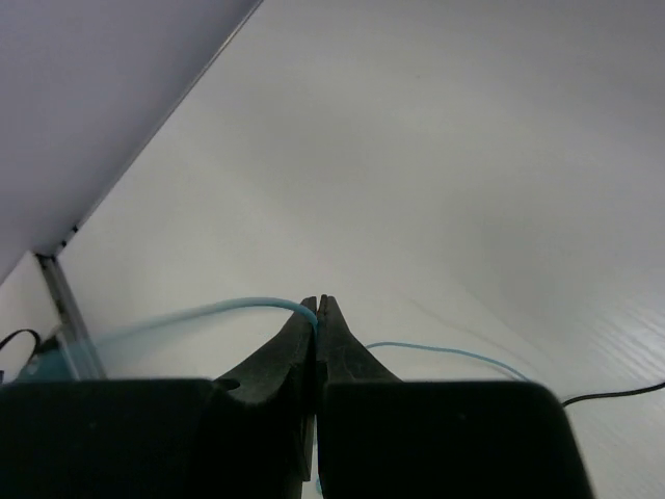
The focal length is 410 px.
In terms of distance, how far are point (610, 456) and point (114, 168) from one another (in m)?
0.71

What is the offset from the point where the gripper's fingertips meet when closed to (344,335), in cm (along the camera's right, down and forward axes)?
(0.8, 0.2, -4.5)

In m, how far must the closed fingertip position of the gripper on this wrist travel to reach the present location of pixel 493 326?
0.20

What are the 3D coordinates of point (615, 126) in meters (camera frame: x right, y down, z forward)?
(0.212, -0.095, 0.306)

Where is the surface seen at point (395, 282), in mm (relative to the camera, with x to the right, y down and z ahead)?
(51, 25, 347)

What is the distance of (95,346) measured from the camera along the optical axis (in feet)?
1.65

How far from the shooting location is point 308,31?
1.663 ft

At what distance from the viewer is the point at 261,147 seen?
1.566ft

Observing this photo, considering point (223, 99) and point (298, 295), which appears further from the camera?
point (223, 99)

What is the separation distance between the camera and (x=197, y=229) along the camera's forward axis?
48.3 centimetres

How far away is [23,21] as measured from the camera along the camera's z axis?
0.49 metres

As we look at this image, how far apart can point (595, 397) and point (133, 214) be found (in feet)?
1.79

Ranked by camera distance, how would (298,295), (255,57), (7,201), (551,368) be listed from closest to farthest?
1. (551,368)
2. (298,295)
3. (255,57)
4. (7,201)

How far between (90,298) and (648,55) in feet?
2.11

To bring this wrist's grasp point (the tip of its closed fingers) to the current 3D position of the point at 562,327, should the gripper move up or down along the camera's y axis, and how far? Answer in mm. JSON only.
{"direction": "down", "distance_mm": 33}

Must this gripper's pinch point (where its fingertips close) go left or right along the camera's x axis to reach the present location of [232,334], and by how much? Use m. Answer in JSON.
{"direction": "left", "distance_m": 0.097}

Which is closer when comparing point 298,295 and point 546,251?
point 546,251

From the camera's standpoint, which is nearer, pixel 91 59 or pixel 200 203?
pixel 200 203

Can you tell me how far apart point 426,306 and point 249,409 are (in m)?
0.30

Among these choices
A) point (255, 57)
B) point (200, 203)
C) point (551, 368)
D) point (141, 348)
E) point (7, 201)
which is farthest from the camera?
point (7, 201)

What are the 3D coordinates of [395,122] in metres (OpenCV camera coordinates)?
(0.059, -0.127, 0.401)

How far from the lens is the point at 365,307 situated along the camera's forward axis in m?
0.35

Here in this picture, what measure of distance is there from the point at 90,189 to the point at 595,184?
679 millimetres

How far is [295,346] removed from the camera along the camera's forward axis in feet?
0.32

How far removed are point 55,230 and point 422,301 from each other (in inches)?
24.21

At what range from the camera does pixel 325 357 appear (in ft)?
0.29

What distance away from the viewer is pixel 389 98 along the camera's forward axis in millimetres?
414
